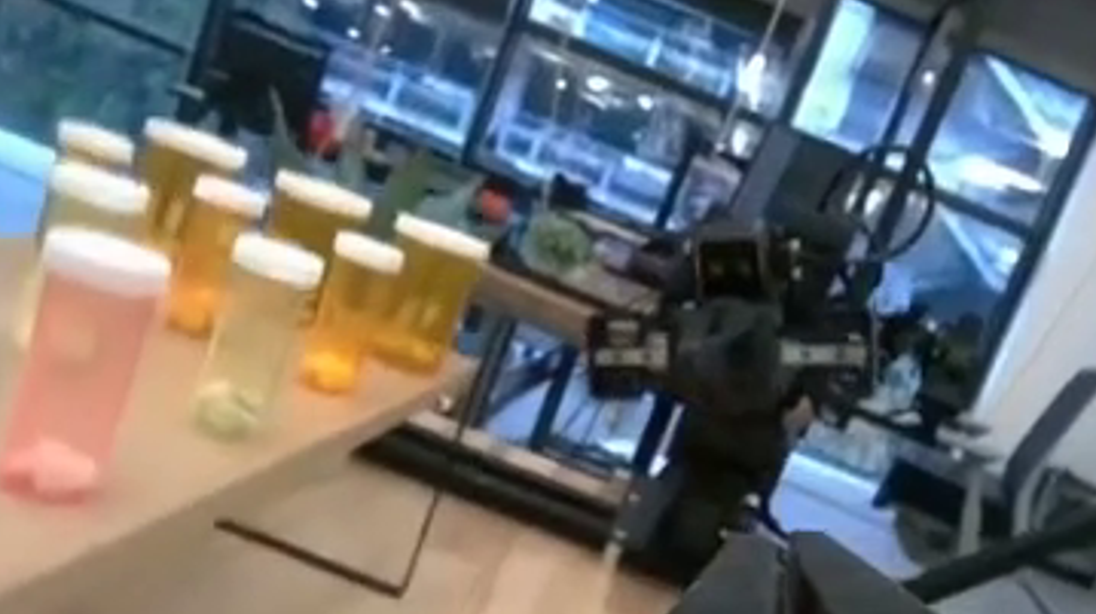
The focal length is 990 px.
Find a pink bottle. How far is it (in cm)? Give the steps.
Pixel: (105, 279)
Endpoints: (56, 503), (111, 237)
Apparent span = sqrt((111 - 56)^2 + (503 - 237)^2) = 272 px
Real span ≈ 6.5 cm
Depth = focal length * real span / apparent span = 990 * 6.5 / 272 = 23.7 cm
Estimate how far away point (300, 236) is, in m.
0.468
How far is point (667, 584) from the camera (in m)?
0.760
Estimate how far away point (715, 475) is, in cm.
77.6
